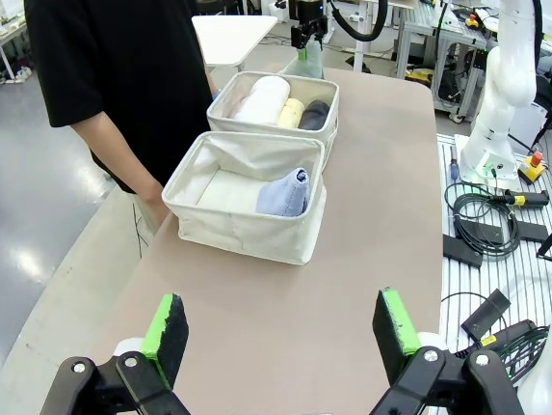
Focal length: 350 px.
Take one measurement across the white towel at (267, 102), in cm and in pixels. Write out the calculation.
Real span ≈ 9.1 cm
Edge pixels: (249, 94), (283, 109)
Span in pixels = √((283 - 249)² + (109 - 94)²) = 37 px
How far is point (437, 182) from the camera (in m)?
0.79
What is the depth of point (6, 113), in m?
3.02
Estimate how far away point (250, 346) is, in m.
0.56
